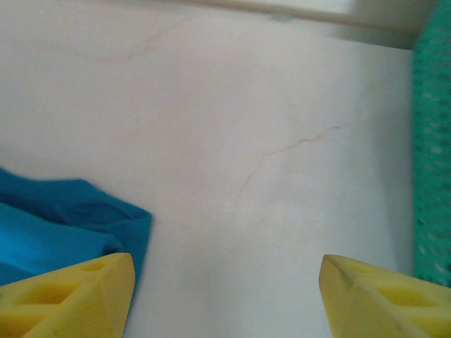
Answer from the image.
The Euclidean distance from the gripper fingertips to the basket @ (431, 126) is 22.1 centimetres.
The separation between the fingertips and the blue cloth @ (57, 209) measures 20.6 centimetres.
